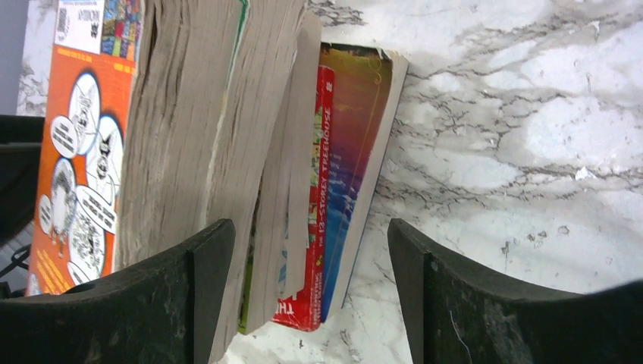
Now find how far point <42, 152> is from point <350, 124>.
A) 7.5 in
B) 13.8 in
A
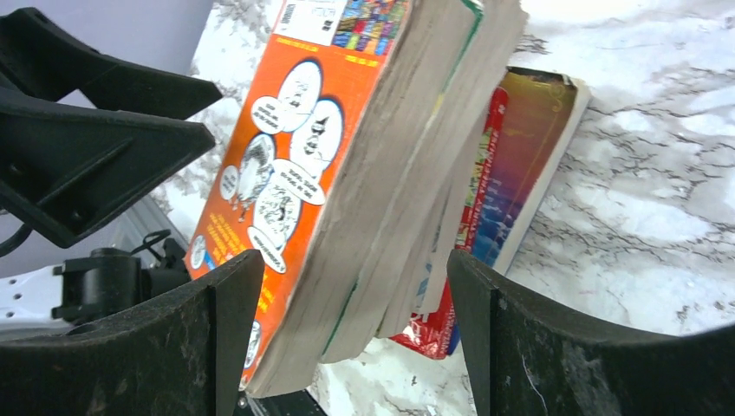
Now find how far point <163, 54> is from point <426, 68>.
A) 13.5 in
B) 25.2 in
B
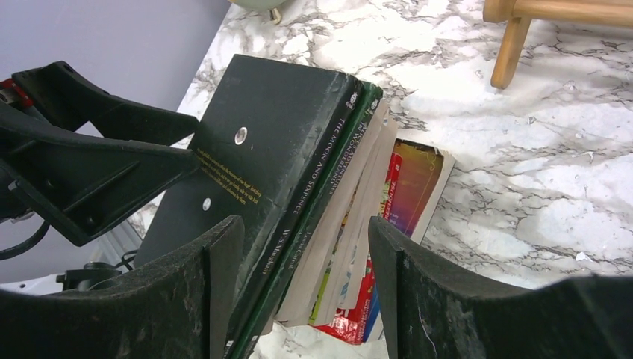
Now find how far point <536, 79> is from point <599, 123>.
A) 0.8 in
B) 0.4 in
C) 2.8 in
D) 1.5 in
C
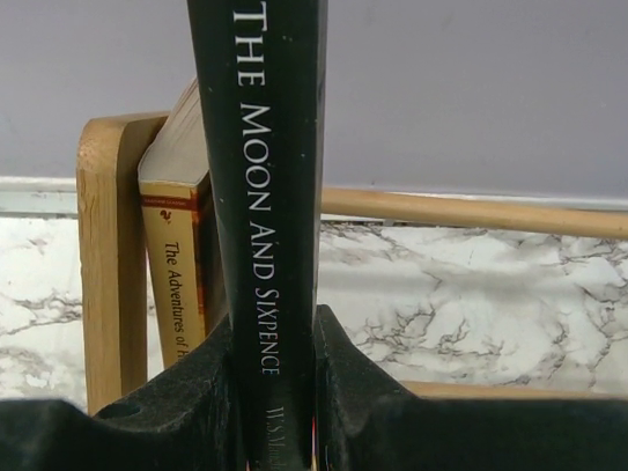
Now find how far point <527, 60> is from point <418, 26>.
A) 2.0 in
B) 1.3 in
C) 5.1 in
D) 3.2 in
D
